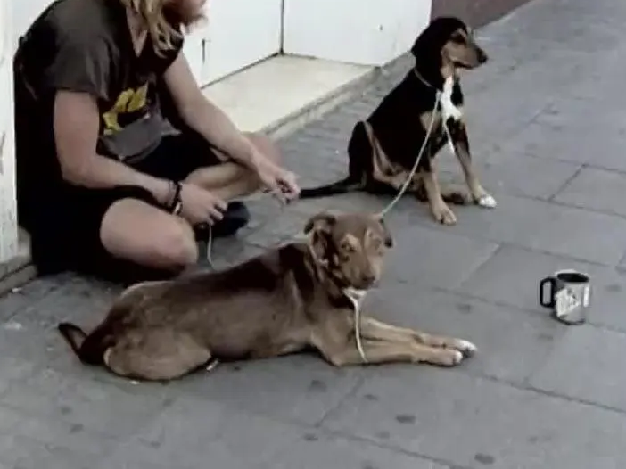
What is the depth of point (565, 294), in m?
4.34
